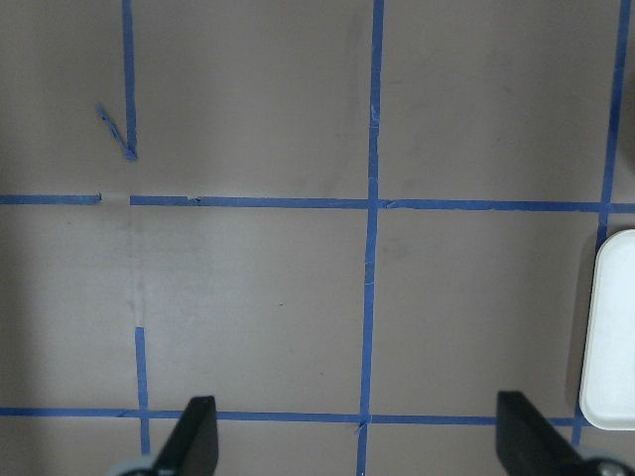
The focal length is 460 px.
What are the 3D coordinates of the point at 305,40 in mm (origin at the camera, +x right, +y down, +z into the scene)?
(-14, -192, 448)

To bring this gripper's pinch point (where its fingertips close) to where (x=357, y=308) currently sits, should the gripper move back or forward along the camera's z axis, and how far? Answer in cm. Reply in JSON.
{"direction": "forward", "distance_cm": 33.3}

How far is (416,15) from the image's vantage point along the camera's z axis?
1.453 ft

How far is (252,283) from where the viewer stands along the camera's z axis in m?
0.490

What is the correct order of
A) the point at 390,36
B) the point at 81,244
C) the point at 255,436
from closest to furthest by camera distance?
the point at 390,36 → the point at 81,244 → the point at 255,436

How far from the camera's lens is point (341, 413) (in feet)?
1.685

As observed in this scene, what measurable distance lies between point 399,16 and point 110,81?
0.950 feet

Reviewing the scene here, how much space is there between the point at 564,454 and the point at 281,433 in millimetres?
454

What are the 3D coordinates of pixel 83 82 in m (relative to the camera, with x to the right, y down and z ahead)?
(-0.234, -0.154, 0.456)

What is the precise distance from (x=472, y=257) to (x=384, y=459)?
0.821 feet

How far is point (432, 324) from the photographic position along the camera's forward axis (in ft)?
1.625

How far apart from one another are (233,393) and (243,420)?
35 millimetres

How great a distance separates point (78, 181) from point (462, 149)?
1.286 ft

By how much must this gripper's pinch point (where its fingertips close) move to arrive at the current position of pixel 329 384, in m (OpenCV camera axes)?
(0.000, 0.103, 0.348)

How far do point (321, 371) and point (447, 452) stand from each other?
0.172m

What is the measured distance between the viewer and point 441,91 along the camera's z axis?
455 mm

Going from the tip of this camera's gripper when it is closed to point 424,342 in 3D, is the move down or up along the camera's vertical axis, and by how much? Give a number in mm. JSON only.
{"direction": "down", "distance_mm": 56}

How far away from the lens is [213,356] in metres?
0.504

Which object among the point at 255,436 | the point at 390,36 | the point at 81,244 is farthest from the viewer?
the point at 255,436

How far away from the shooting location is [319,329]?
49.8 cm

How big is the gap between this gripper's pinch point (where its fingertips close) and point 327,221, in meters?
0.326

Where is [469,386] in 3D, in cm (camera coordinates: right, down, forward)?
(16.5, 16.3, 50.7)

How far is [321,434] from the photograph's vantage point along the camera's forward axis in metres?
0.518

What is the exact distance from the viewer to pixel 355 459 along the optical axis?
52.3 cm

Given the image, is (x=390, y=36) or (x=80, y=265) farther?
(x=80, y=265)

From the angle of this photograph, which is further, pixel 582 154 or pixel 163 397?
pixel 163 397

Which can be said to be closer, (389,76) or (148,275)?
(389,76)
